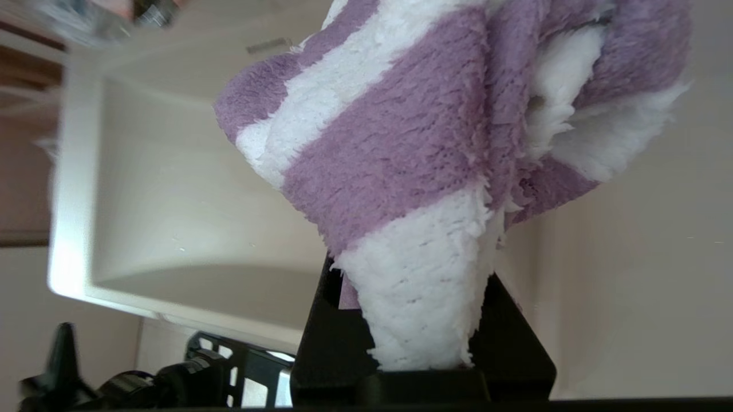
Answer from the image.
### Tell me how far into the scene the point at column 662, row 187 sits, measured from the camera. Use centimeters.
26.3 cm.

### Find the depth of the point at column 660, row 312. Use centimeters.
26.2 cm.

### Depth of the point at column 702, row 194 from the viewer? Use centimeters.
25.2 cm.

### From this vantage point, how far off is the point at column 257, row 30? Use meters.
0.421 m.

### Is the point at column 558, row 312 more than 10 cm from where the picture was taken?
Yes.

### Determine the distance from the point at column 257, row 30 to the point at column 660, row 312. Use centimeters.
46.6 cm.

